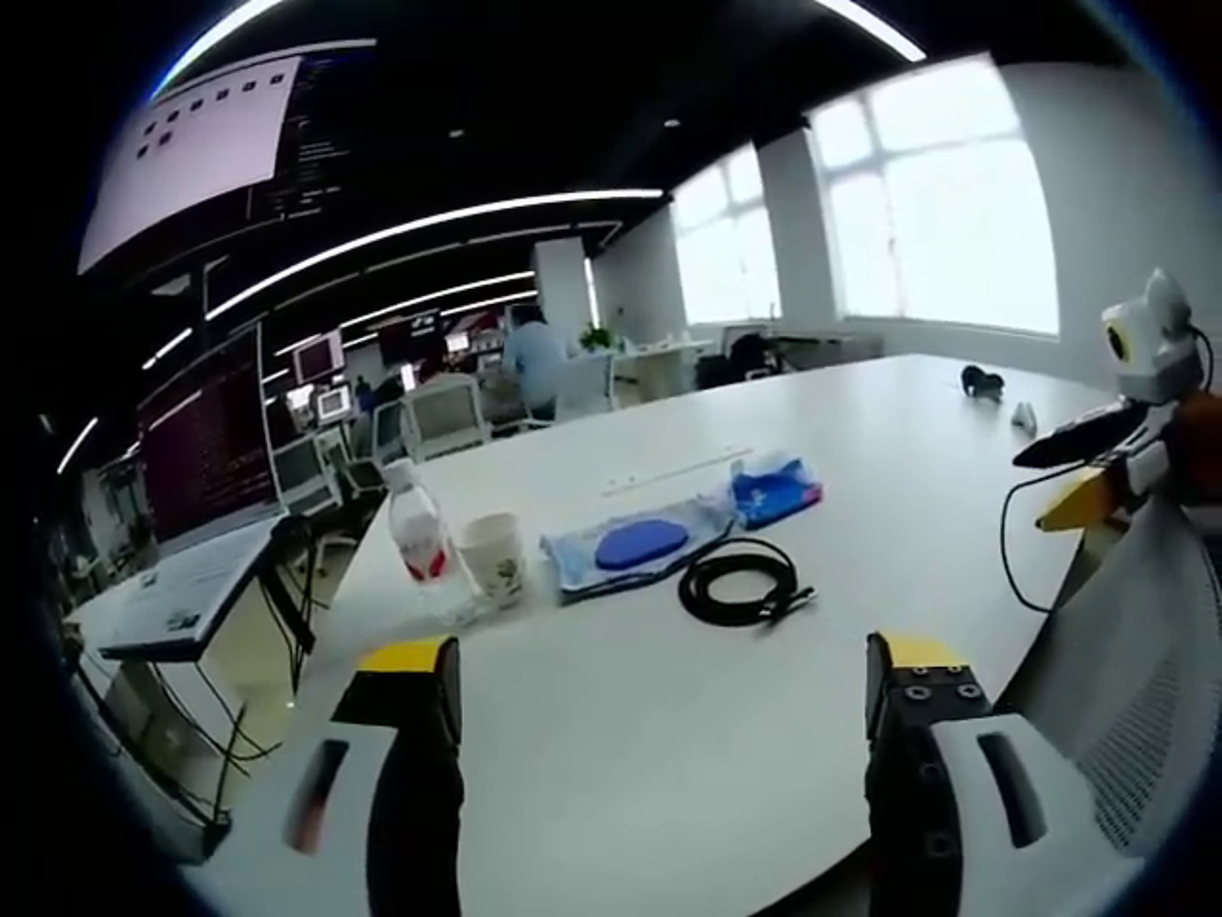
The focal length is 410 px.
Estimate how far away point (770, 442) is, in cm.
75.7
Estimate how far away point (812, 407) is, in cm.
95.4
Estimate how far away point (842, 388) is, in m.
1.123
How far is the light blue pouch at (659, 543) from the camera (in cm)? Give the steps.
Real span ≈ 20.5 cm
Endpoints: (555, 571), (733, 524)
Apparent span = √((733 − 555)² + (571 − 524)²) = 184 px
Depth = focal length × real span / apparent span = 410 × 20.5 / 184 = 45.7 cm
